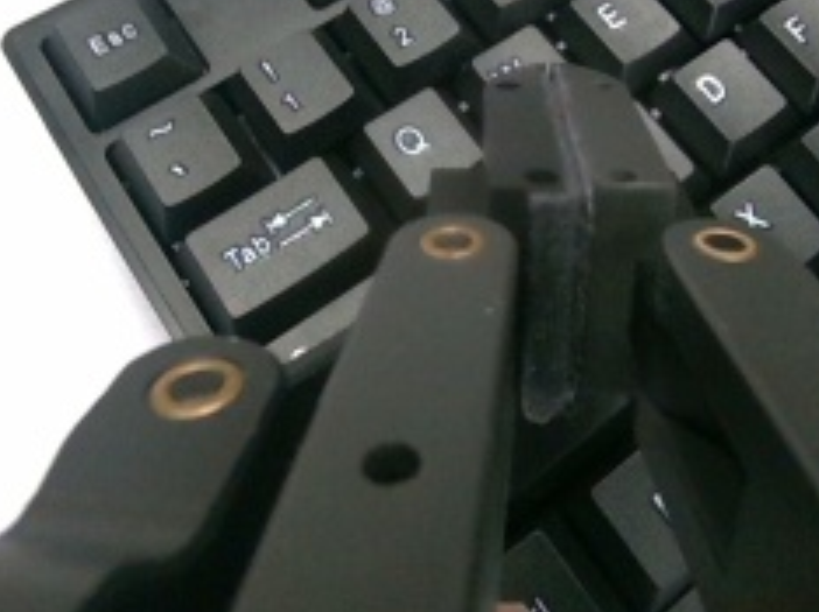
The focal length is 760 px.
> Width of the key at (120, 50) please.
18 mm
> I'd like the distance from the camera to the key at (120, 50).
111 mm
